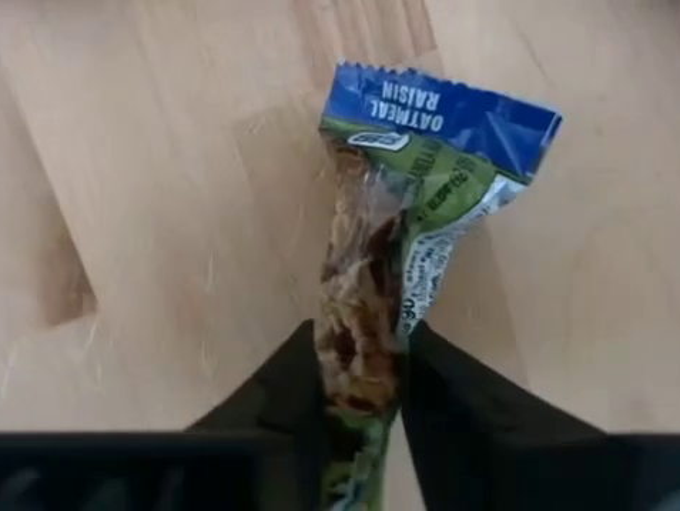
Work out how far the granola bar seen at (404, 213) is from the spot at pixel (522, 404).
(A) 13.8 cm
(B) 6.7 cm
(C) 3.3 cm
=> (C)
Work out how far the spot at pixel (100, 416) is from the spot at pixel (183, 74).
(A) 16.7 cm
(B) 8.6 cm
=> (B)
Work out how far the spot at pixel (62, 130) is from the spot at pixel (117, 470).
(A) 9.2 cm
(B) 32.5 cm
(C) 17.3 cm
=> (A)
Work out how far the spot at pixel (665, 153) is from the spot at pixel (328, 171).
(A) 3.1 cm
(B) 6.8 cm
=> (B)
Give me the range from the camera to the granola bar seen at (404, 213).
(A) 7.5 cm
(B) 22.2 cm
(C) 12.9 cm
=> (A)
If I'm looking through this camera, how far away is the spot at pixel (183, 74)?
(A) 15.2 cm
(B) 9.6 cm
=> (B)
Which is farther away in this picture, the spot at pixel (522, 404) or the spot at pixel (665, 153)?
(A) the spot at pixel (665, 153)
(B) the spot at pixel (522, 404)
=> (A)
Which is farther away in this picture, the spot at pixel (117, 470) or the spot at pixel (62, 130)?
(A) the spot at pixel (117, 470)
(B) the spot at pixel (62, 130)
=> (B)
